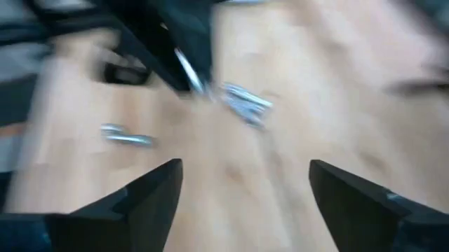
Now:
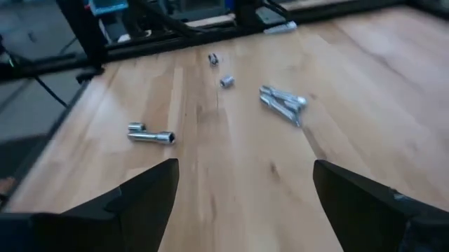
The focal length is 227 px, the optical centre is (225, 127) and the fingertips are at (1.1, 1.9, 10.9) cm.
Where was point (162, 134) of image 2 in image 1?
[137, 136]
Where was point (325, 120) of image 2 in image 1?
[283, 122]
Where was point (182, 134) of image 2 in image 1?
[156, 136]
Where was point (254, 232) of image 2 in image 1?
[219, 232]
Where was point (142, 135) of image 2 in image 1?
[119, 137]
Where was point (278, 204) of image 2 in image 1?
[238, 201]
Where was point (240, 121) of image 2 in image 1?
[205, 122]
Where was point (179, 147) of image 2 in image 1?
[154, 150]
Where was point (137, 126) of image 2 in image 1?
[112, 129]
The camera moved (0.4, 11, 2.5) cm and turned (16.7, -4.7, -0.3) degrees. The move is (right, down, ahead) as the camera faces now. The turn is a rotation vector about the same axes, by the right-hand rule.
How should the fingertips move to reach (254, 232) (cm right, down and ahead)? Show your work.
Match in image 1: (219, 232)
Lens distortion: small
Without the rotation = (219, 232) rotated by (-16.7, 4.7, 0.3) degrees = (238, 328)
Disparity in y = 328 - 232 = 96 px
Pixels from centre = 328 - 127 = 201 px
Depth = (focal length * move down - pixels from centre * move ahead) / disparity = (227 * 11 - 201 * 2.5) / 96 = (2497 - 502.5) / 96 = 1994.5 / 96 = 20.8 cm
Right of the camera = (x - centre x) * depth / focal length = (254 - 225) * 20.8 / 227 = 2.7 cm
Down from the camera = (y - centre y) * depth / focal length = (232 - 127) * 20.8 / 227 = 9.6 cm
From the fingertips = (right, down, depth) - fingertips = (2.7, 9.6, 20.8) - (1.1, 1.9, 10.9) = (1.6, 7.7, 9.9) cm
Would the fingertips close on that exact spot? no
